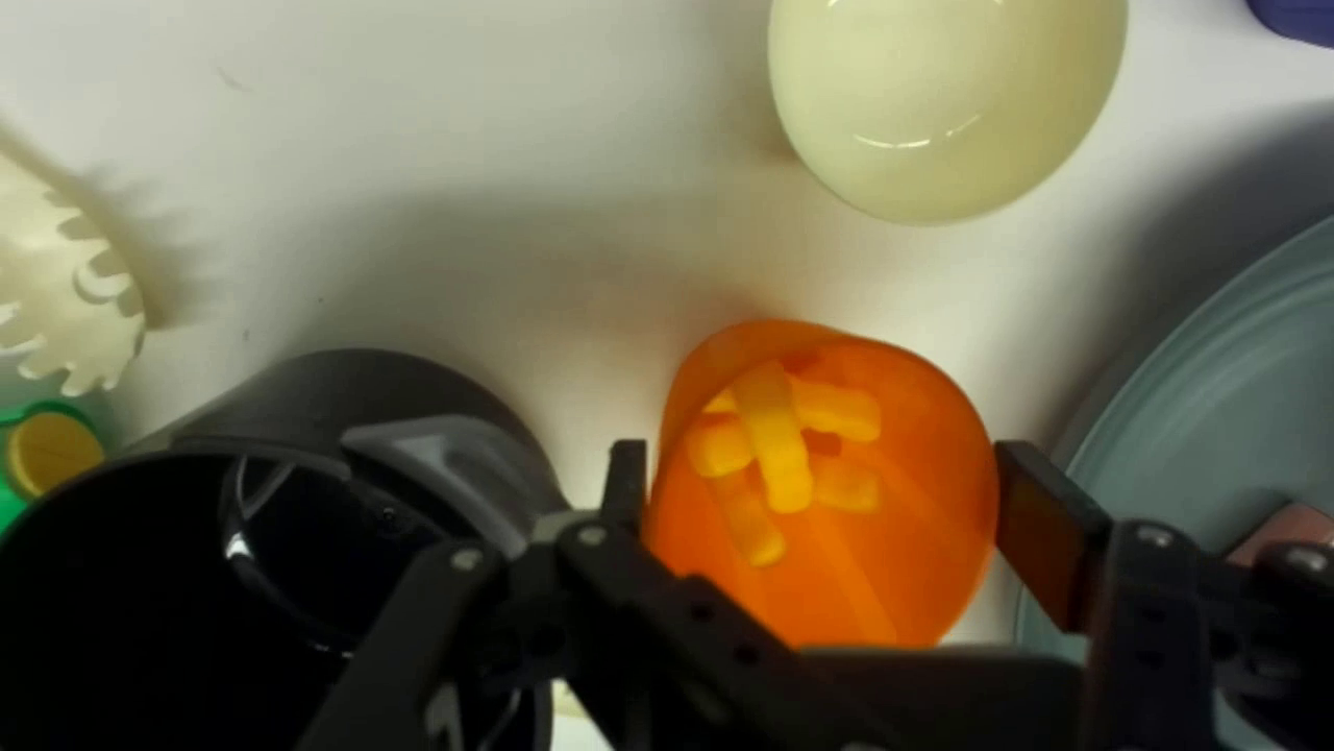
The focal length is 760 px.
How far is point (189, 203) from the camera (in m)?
0.202
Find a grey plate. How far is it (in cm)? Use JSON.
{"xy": [1179, 439], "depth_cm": 24.1}
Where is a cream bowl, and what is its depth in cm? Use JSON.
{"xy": [944, 116], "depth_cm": 19.2}
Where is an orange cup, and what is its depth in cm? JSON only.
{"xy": [895, 563], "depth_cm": 16.7}
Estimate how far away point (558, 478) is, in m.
0.237
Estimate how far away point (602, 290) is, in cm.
21.7
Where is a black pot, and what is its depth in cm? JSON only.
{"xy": [353, 390], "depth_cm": 17.9}
